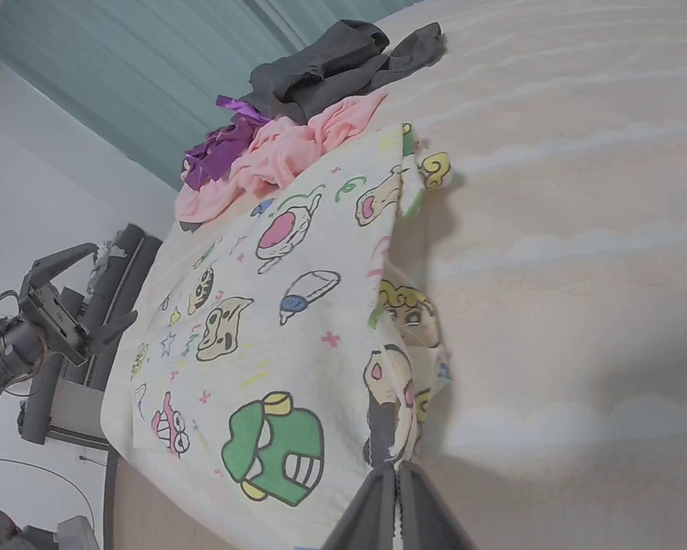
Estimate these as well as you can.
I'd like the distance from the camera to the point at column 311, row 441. 0.086 m
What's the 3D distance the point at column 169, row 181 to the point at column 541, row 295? 2.684 m
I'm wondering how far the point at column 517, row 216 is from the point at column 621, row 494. 0.125 m
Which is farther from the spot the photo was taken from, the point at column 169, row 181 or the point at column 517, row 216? the point at column 169, row 181
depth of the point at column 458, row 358 0.102 m
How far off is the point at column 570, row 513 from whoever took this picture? 0.047 m
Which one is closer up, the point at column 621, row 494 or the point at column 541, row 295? the point at column 621, row 494
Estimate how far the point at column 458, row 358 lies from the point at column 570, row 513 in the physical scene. 0.073 m
